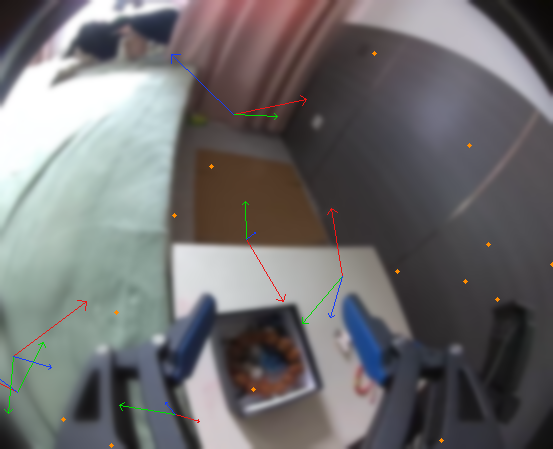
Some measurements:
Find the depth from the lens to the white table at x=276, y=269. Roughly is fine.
33 centimeters
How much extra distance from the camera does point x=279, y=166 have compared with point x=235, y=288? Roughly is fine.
108 centimeters
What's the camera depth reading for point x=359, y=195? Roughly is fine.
93 centimeters
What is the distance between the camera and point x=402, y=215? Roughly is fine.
73 centimeters
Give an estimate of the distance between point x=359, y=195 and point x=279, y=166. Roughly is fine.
64 centimeters
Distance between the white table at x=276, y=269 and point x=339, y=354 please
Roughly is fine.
17 centimeters
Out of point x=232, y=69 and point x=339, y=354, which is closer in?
Point x=339, y=354
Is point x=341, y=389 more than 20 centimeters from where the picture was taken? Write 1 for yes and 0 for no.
1
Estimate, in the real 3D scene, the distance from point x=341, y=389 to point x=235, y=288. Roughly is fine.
22 centimeters
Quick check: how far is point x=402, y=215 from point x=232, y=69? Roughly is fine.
130 centimeters
